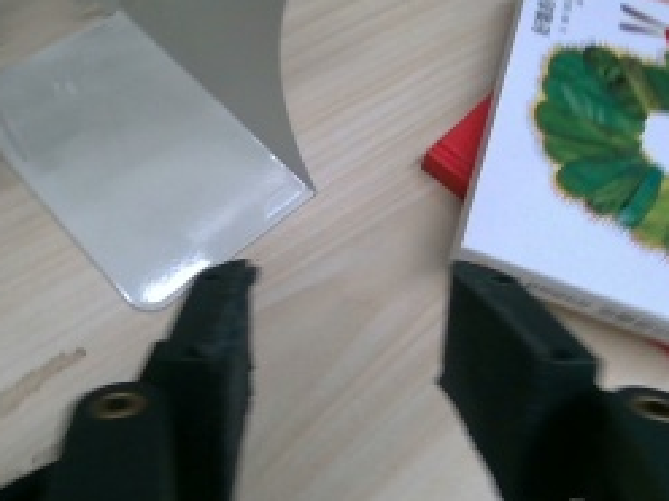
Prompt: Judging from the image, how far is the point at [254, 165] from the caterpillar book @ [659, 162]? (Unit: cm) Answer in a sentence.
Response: Between the point at [254, 165] and the caterpillar book @ [659, 162], the distance is 16.1 centimetres.

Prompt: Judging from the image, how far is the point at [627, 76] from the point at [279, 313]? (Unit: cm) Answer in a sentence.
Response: Between the point at [627, 76] and the point at [279, 313], the distance is 18.3 centimetres.

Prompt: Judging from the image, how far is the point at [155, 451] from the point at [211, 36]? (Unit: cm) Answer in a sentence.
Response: Between the point at [155, 451] and the point at [211, 36], the distance is 20.0 centimetres.

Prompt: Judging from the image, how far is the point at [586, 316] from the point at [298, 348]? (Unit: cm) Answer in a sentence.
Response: Between the point at [586, 316] and the point at [298, 348], the distance is 11.4 centimetres.

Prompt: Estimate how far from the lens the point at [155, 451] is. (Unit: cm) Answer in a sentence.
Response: The z-distance from the camera to the point at [155, 451] is 6.0 centimetres.

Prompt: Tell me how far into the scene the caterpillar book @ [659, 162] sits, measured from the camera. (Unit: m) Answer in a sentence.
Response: Seen from the camera, the caterpillar book @ [659, 162] lies at a depth of 0.240 metres.

